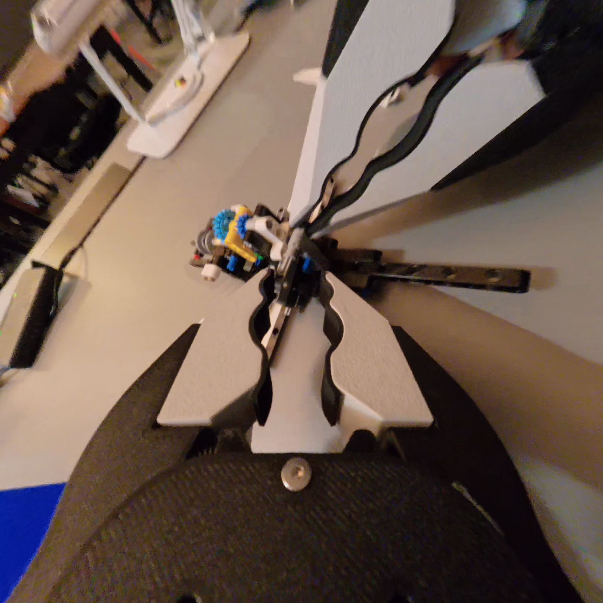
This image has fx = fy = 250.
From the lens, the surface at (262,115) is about 28.2 centimeters away.
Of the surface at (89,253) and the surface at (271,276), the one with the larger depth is the surface at (89,253).
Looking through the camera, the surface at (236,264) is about 16.5 centimeters away.
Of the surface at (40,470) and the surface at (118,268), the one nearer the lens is the surface at (40,470).
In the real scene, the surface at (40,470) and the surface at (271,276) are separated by 30.6 centimeters, point to point.
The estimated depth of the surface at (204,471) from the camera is 5.0 centimeters.
